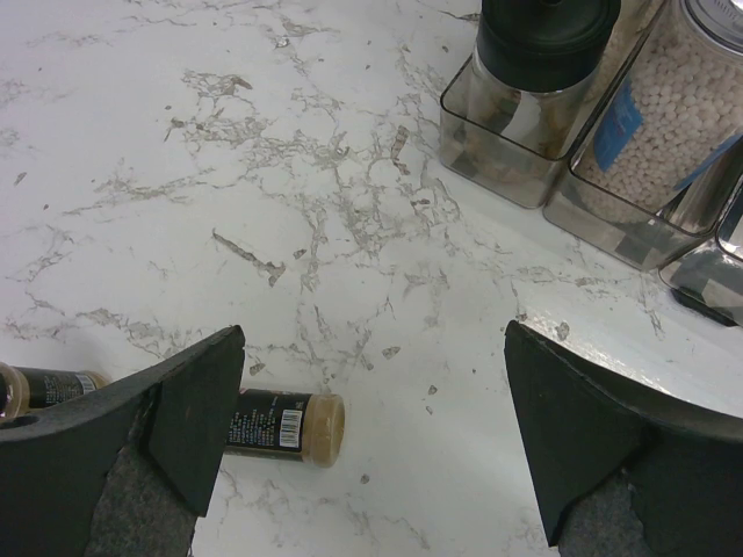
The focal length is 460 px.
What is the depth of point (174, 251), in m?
0.317
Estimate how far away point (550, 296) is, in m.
0.280
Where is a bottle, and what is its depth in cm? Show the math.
Position in the image: (276, 424)
Edge pixels: (281, 458), (292, 392)
Size in the image = √((292 - 281)² + (458 - 392)²) = 67 px
Physical size ≈ 3.5 cm
Depth = focal length · physical size / size in the image = 460 · 3.5 / 67 = 24.0 cm
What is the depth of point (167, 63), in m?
0.367
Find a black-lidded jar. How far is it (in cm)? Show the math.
Position in the image: (540, 46)
Edge pixels: (477, 36), (590, 81)
Size in the image = √((590 - 477)² + (81 - 36)²) = 122 px
Physical size ≈ 5.8 cm
Depth = focal length · physical size / size in the image = 460 · 5.8 / 122 = 21.9 cm
